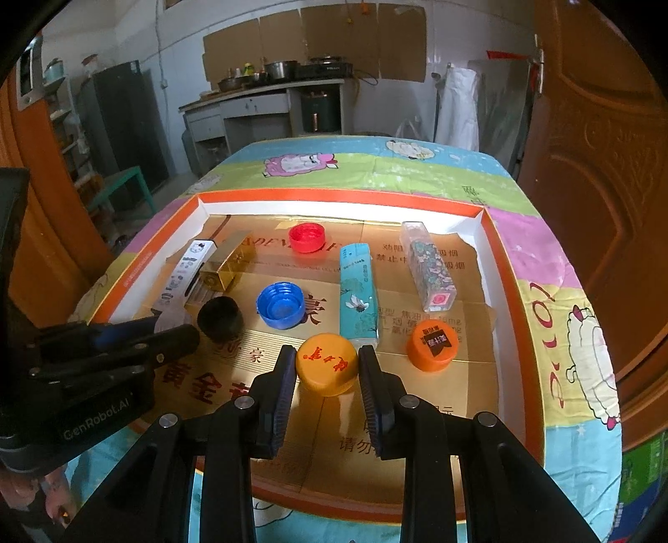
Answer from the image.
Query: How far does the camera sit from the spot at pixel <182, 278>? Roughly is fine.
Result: 181 mm
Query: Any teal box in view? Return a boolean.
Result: True
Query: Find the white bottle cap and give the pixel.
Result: I can't find the white bottle cap in this picture.
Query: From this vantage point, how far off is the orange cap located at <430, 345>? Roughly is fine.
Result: 131 mm
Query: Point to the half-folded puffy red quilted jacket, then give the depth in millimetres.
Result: I can't spot any half-folded puffy red quilted jacket.
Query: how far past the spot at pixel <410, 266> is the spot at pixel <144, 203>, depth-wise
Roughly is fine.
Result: 1519 mm
